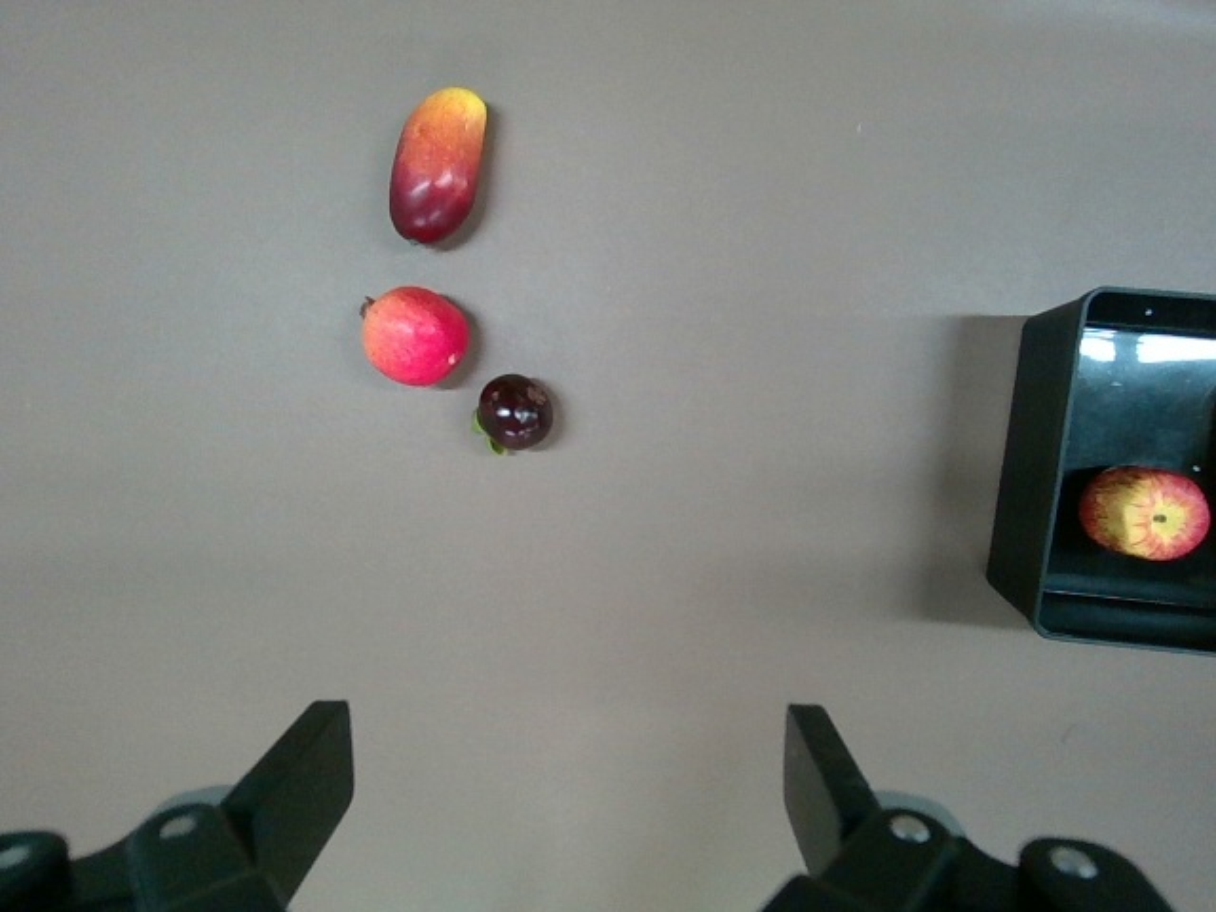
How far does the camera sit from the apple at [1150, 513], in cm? 53.0 cm
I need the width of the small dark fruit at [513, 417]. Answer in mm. 60 mm
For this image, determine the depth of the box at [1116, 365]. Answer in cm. 58.1 cm
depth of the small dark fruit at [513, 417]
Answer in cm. 57.6 cm
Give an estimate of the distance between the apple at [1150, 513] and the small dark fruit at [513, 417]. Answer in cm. 47.5 cm
